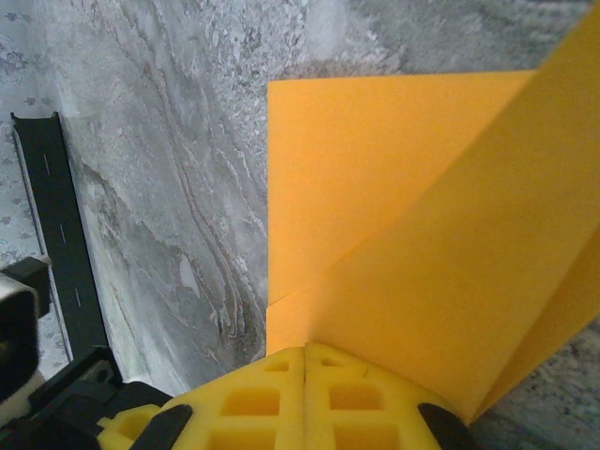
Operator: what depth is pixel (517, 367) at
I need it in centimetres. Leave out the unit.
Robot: 5.4
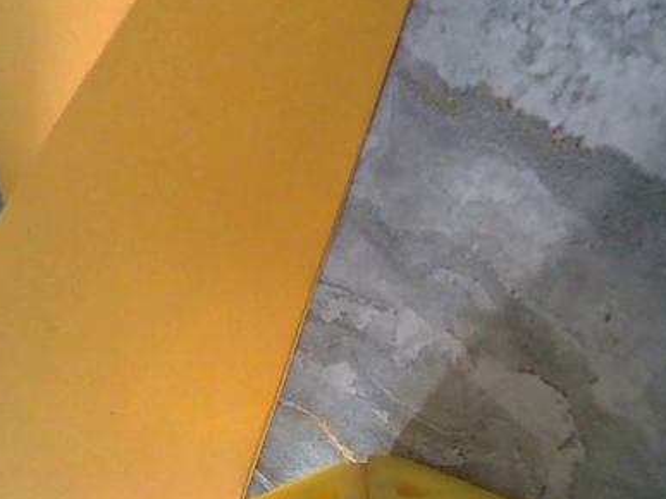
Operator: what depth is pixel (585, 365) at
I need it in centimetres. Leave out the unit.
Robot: 6.7
